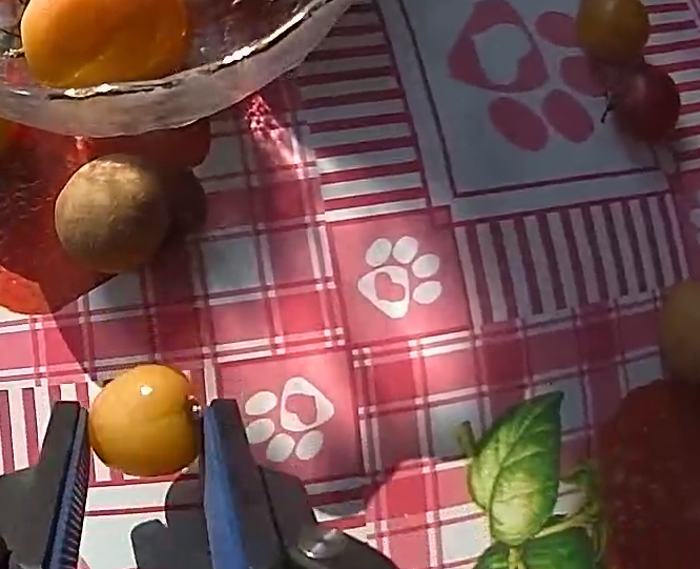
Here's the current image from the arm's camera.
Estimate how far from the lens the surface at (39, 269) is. approx. 13.8 cm
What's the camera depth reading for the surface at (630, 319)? approx. 15.5 cm
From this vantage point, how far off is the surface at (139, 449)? approx. 10.5 cm
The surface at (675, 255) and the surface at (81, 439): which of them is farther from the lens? the surface at (675, 255)
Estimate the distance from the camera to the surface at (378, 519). approx. 14.0 cm
